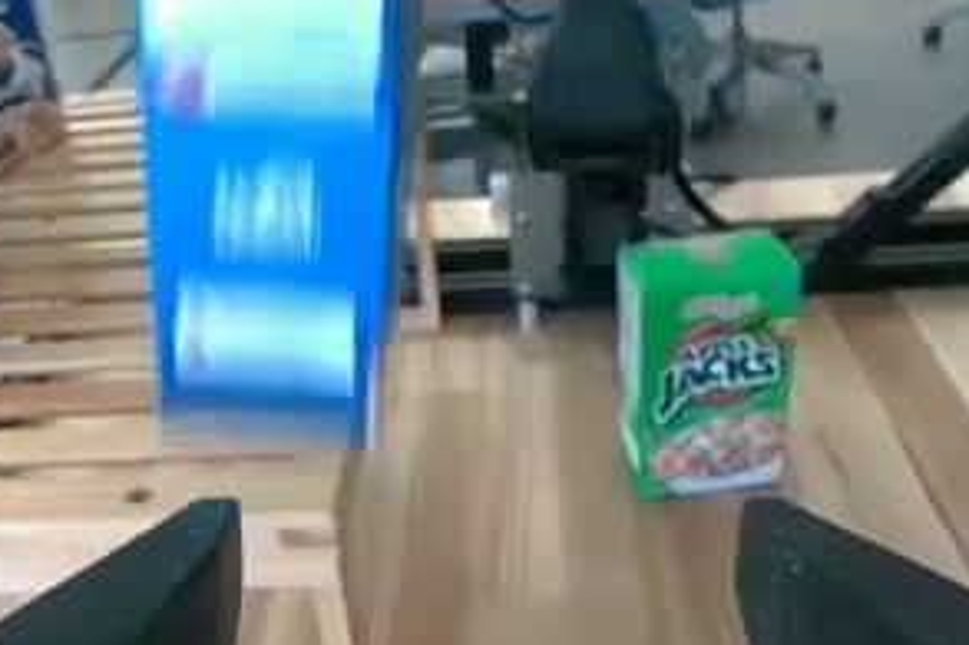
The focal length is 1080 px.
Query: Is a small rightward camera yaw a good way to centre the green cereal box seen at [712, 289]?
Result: yes
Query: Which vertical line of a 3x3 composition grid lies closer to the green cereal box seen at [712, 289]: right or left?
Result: right
